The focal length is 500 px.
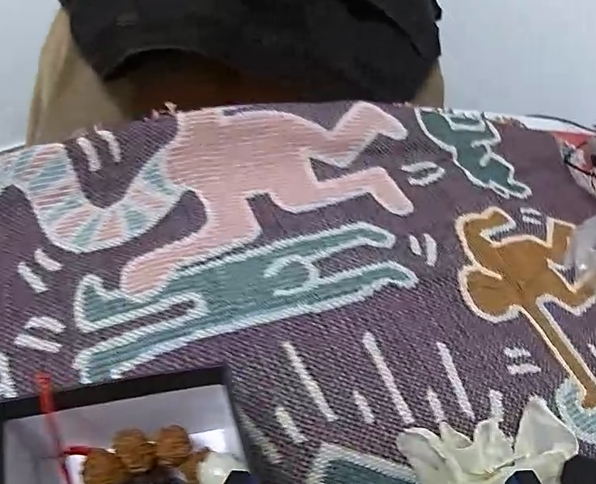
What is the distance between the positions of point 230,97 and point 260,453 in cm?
48.8

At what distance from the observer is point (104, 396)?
0.611ft

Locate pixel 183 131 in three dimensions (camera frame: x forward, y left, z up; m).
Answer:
(0.370, 0.089, 0.087)

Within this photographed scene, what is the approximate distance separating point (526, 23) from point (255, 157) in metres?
0.915

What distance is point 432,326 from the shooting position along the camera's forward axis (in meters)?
0.306

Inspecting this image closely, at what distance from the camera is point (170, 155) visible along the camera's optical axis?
367mm

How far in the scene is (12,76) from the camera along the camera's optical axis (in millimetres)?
1337

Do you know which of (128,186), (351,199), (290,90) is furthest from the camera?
(290,90)

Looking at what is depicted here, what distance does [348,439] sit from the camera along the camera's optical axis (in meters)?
0.238

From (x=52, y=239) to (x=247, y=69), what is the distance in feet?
1.129

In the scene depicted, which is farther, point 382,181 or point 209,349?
point 382,181

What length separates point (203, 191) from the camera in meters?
0.368

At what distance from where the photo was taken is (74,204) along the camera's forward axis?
342 mm

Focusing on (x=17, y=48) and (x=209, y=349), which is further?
(x=17, y=48)

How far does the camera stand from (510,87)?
3.499 feet

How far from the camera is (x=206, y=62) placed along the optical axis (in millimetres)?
554

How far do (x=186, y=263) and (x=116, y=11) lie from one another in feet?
1.050

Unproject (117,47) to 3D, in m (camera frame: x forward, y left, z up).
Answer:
(0.455, 0.185, 0.203)

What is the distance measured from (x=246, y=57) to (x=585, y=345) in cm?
47.5

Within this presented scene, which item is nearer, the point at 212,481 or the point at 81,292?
the point at 212,481

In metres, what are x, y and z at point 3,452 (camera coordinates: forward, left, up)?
(0.163, 0.124, -0.076)

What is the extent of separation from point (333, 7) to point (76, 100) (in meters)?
0.307

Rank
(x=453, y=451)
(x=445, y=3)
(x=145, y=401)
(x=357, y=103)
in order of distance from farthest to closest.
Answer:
(x=445, y=3) > (x=357, y=103) > (x=453, y=451) > (x=145, y=401)
